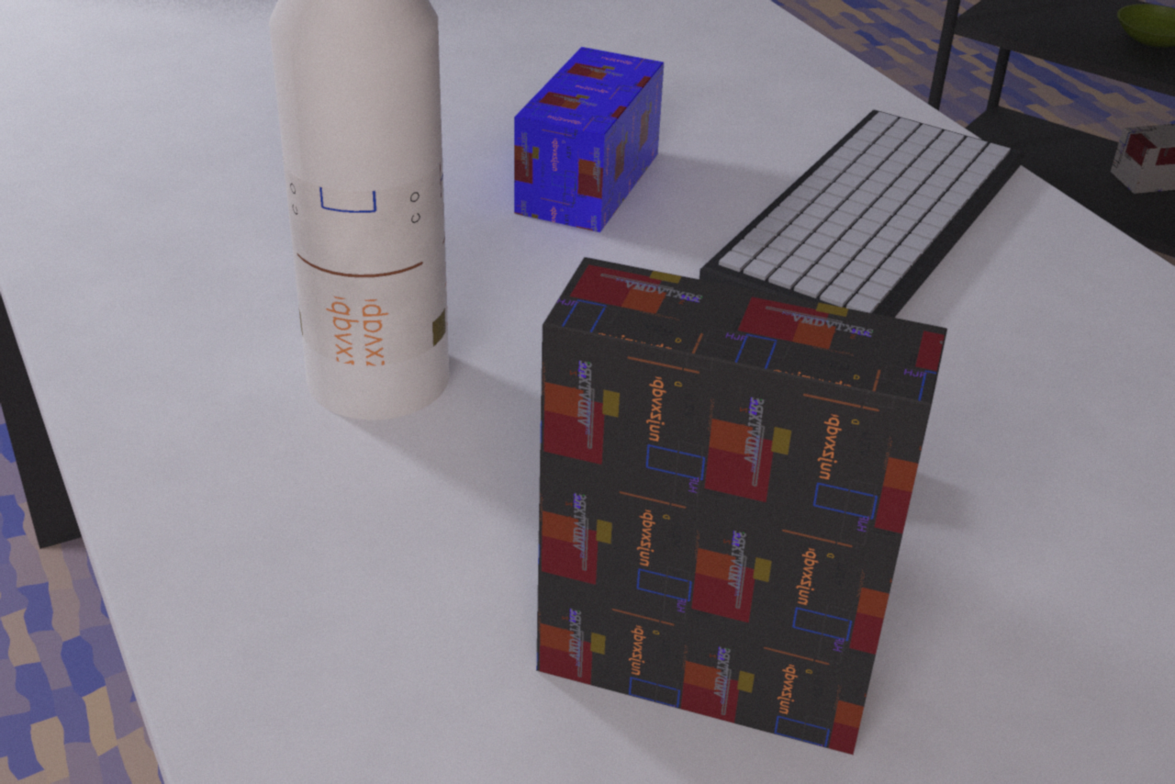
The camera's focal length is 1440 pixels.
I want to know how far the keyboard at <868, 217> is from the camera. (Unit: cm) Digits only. 103.8
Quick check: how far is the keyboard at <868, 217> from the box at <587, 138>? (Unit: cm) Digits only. 21.4
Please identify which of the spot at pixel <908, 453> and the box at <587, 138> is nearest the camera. spot at pixel <908, 453>
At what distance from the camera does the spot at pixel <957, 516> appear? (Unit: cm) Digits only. 80.7
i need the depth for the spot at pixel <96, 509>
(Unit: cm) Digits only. 78.7
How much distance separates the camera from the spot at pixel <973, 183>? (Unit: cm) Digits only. 108.5
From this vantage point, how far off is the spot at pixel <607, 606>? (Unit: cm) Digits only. 66.2
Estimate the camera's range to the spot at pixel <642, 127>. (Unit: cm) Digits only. 107.7
